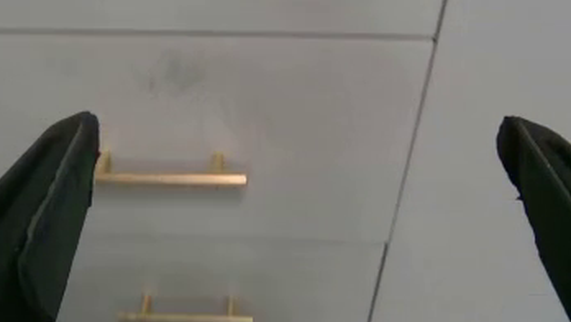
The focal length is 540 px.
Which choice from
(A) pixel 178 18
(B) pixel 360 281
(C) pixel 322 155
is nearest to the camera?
(A) pixel 178 18

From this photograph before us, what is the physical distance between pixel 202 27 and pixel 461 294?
1.453 ft

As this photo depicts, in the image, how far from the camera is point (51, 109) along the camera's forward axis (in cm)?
40.3

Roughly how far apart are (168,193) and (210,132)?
8.6 cm

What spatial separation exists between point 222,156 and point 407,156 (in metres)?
0.15

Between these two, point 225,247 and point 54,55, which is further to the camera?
point 225,247

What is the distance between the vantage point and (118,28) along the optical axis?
35.4 cm

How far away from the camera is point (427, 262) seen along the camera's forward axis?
572mm

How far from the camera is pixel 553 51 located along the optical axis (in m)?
0.38

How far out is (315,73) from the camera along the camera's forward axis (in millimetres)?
387

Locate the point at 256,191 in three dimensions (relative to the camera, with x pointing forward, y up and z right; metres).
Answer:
(0.479, -0.027, -0.027)

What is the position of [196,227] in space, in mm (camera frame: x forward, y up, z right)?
(514, -63, -87)

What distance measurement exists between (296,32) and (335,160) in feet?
0.42

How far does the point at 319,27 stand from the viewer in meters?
0.36

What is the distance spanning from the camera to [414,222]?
0.52 meters

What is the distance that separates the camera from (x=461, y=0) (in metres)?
0.35

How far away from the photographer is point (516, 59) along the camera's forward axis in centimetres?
38.7

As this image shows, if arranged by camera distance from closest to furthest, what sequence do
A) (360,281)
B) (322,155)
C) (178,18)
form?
(178,18), (322,155), (360,281)

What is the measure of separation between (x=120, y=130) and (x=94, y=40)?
0.276 ft

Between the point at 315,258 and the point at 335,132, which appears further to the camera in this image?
the point at 315,258

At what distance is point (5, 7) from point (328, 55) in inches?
8.55

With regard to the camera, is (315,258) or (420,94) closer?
(420,94)

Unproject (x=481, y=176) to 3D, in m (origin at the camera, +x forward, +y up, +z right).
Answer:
(0.476, -0.013, 0.169)
